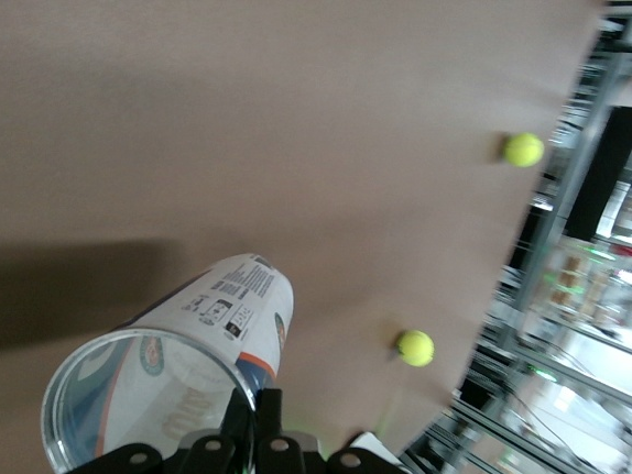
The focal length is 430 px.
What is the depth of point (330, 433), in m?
0.762
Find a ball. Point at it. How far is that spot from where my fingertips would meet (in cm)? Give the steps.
Where the fingertips would meet: at (256, 429), depth ≈ 16.4 cm
Ball: at (415, 345), depth ≈ 80.1 cm
Forward = object depth - fingertip depth = 80.1 - 16.4 = 63.7 cm
Right of the fingertips ≈ 25.9 cm
Down from the fingertips ≈ 8.3 cm
Distance = √(forward² + right² + down²) = √(63.7² + 25.9² + 8.3²) = 69.3 cm
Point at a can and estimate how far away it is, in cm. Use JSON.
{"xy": [153, 382], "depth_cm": 21.9}
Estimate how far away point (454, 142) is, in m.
0.687
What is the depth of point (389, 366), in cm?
84.8
